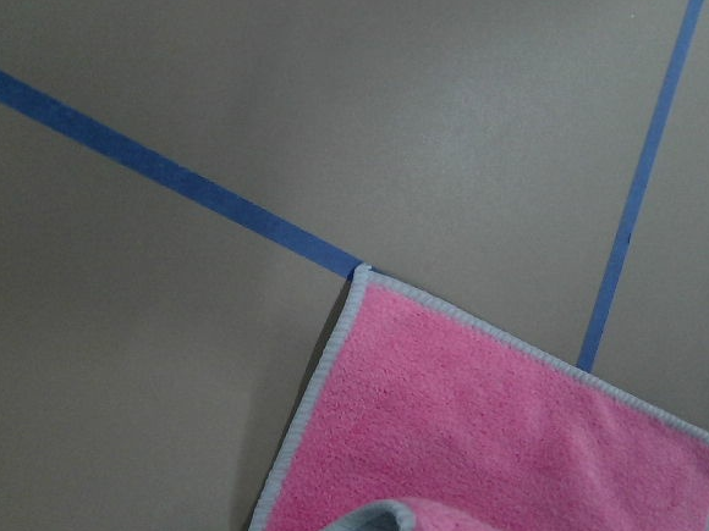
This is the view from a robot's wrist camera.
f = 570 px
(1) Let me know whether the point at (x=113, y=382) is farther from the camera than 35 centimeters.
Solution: no
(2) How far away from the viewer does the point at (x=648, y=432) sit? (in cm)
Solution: 29.4
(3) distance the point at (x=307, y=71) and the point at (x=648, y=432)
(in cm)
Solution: 24.9
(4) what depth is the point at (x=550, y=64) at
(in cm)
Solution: 28.8
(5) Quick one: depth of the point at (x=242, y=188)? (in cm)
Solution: 22.9
